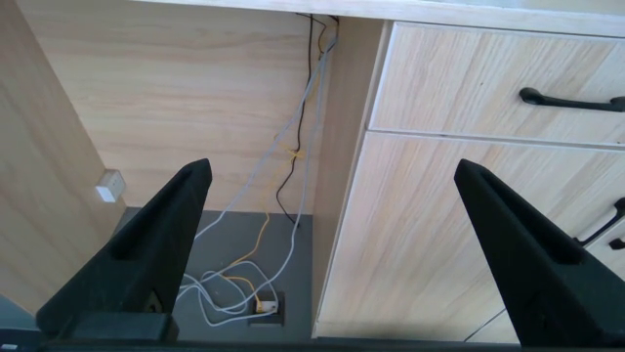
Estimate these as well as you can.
Operator: How far does the camera sit from the point at (54, 154)?
Robot: That's 36.2 in.
Operator: Depth to the point at (472, 104), please.
Robot: Approximately 14.1 in.
Operator: Which is at a greater distance from the camera, the point at (564, 329) or the point at (263, 278)?
Robot: The point at (263, 278) is the more distant one.
Operator: distance from camera to the point at (61, 115)?
Robot: Approximately 36.6 in.
Operator: the depth at the point at (471, 197)?
Robot: Depth: 4.9 in.
